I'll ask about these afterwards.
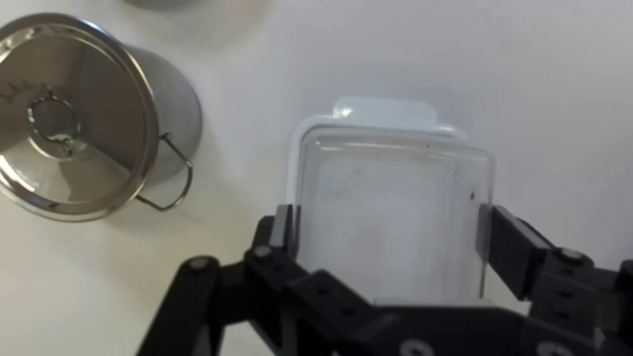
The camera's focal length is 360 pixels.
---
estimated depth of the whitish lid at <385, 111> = 23 cm
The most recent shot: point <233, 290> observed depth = 11 cm
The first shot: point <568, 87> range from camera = 22 cm
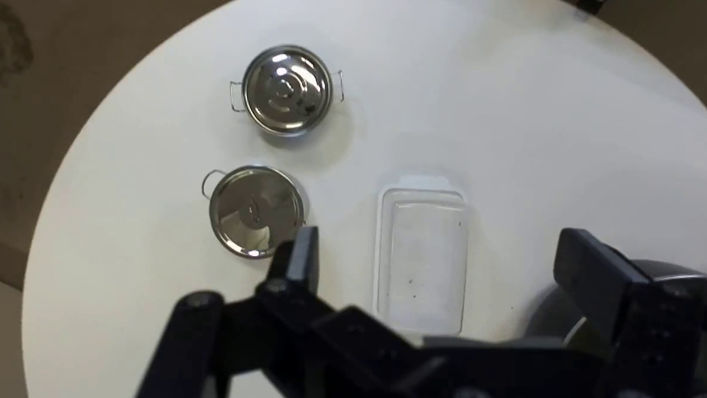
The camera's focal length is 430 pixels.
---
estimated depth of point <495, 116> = 50 cm
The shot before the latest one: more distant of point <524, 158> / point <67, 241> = point <67, 241>
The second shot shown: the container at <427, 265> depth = 52 cm
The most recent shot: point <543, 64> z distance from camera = 49 cm
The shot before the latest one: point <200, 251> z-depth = 27 cm
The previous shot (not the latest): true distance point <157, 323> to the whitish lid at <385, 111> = 18 cm
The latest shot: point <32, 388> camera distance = 58 cm
